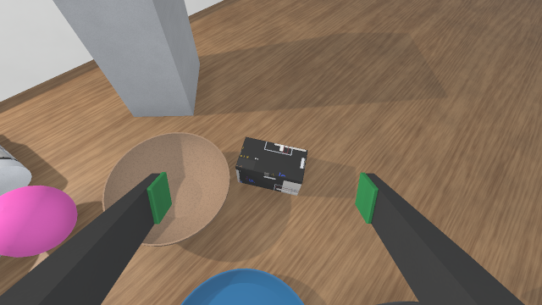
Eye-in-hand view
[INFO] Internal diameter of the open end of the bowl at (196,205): 123 millimeters
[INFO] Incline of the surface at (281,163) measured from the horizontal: 0°
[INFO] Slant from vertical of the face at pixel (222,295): 90°
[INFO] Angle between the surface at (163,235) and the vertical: 45°
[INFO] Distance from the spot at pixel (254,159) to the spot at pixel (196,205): 89 millimeters
